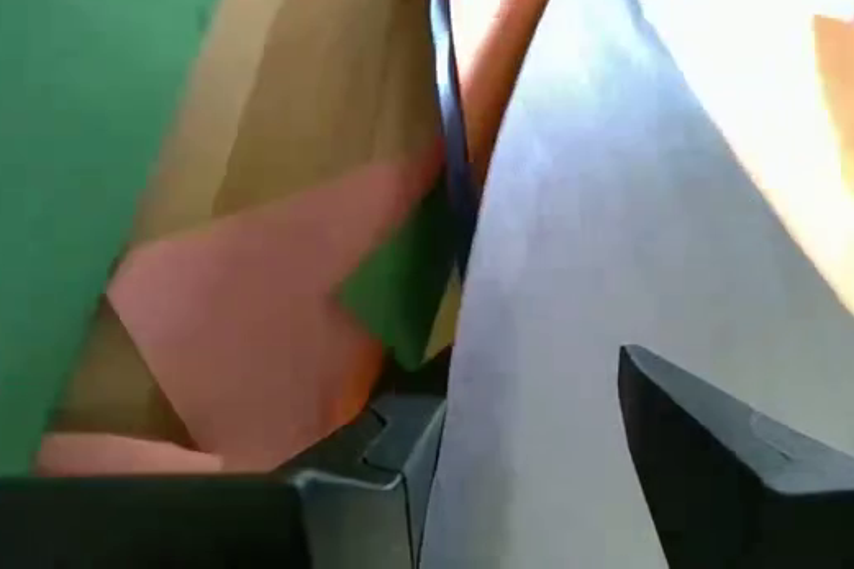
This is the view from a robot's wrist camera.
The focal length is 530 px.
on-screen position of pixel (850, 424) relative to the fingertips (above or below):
below
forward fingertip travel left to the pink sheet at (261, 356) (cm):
0.7
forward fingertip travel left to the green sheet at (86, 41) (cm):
1.8
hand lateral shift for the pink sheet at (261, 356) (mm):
left by 63
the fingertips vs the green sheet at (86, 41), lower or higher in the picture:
lower
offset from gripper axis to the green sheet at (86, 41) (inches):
left by 3.7, up by 2.5
